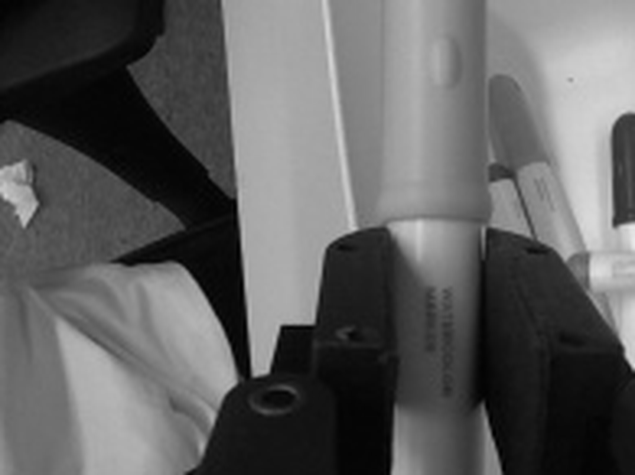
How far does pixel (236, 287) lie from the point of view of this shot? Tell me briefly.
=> The range from the camera to pixel (236, 287) is 0.472 m.
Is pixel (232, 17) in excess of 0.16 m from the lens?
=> yes
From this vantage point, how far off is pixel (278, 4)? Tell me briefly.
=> In camera coordinates, pixel (278, 4) has a depth of 0.385 m.
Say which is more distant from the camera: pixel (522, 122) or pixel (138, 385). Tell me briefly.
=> Between pixel (522, 122) and pixel (138, 385), the one lying at greater depth is pixel (138, 385).
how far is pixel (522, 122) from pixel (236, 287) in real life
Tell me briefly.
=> The Euclidean distance from pixel (236, 287) to pixel (522, 122) measures 0.243 m.
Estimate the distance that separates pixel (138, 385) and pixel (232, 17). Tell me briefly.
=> The Euclidean distance from pixel (138, 385) to pixel (232, 17) measures 0.220 m.
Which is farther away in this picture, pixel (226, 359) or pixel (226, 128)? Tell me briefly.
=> Between pixel (226, 359) and pixel (226, 128), the one lying at greater depth is pixel (226, 128).
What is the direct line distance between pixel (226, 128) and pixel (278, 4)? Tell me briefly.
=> In the real scene, pixel (226, 128) and pixel (278, 4) are separated by 0.874 m, point to point.
